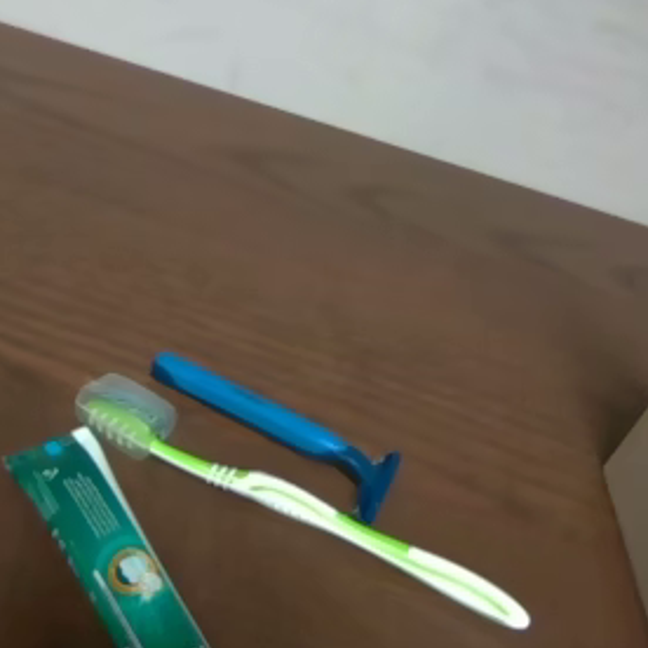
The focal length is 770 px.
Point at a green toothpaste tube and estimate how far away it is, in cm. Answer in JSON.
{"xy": [64, 475], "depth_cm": 26.9}
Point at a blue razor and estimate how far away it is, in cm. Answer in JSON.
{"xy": [184, 374], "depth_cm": 32.7}
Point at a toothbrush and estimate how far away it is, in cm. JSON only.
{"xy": [111, 419], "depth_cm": 29.4}
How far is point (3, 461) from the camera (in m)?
0.28
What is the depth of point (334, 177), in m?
0.55
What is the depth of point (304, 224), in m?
0.48
